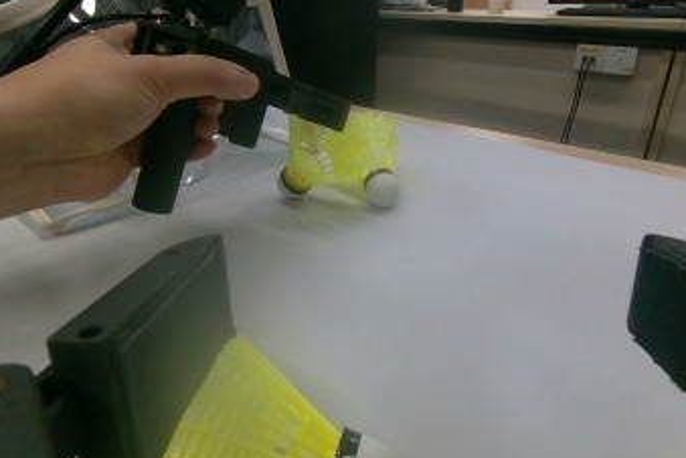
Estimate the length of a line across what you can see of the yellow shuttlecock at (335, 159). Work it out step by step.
True size ≈ 8.4 cm
Edges: (290, 159), (395, 159)
Size in the image = 395 − 290 = 105 px
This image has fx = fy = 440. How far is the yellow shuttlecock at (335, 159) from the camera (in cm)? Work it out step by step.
Distance from the camera = focal length × true size ÷ size in the image = 440 × 8.4 ÷ 105 = 35.2 cm
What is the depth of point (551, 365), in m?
0.20
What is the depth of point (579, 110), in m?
1.47
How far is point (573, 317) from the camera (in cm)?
22.8
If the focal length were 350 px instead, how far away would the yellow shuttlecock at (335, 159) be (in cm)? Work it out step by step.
Distance from the camera = focal length × true size ÷ size in the image = 350 × 8.4 ÷ 105 = 28.0 cm
